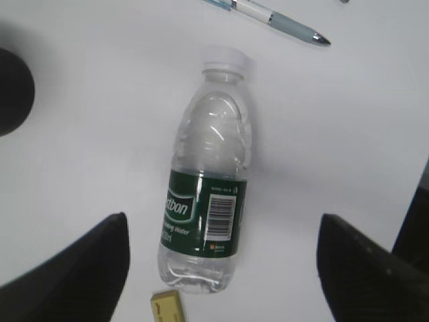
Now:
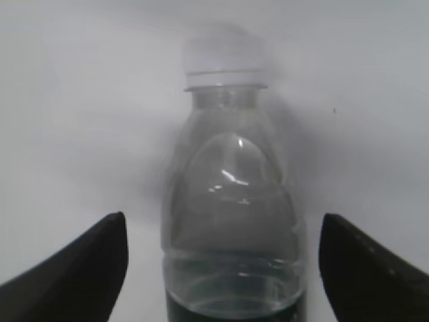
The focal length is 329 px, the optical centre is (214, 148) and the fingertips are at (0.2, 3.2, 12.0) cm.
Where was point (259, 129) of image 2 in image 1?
[235, 95]
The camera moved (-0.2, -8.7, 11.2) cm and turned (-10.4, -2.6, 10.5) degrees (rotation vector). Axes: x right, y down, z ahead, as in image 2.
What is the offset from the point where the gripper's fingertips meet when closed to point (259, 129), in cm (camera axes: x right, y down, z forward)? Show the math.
In image 1: (235, 95)
Lens distortion: small
With the camera's turn undone = (235, 95) rotated by (10.4, 2.6, -10.5) degrees = (235, 27)
Disparity in y = 27 - 129 = -102 px
Pixels from centre = 27 - 148 = -121 px
Depth = (focal length * move down - pixels from centre * move ahead) / disparity = (329 * (-8.7) - (-121) * 11.2) / (-102) = (-2862.3 - (-1355.2)) / (-102) = -1507.1 / (-102) = 14.8 cm
Right of the camera = (x - centre x) * depth / focal length = (259 - 214) * 14.8 / 329 = 2.0 cm
Down from the camera = (y - centre y) * depth / focal length = (129 - 148) * 14.8 / 329 = -0.9 cm
Offset = (right, down, depth) - fingertips = (2.0, -0.9, 14.8) - (0.2, 3.2, 12.0) = (1.8, -4.1, 2.8) cm
Between the fingers? no
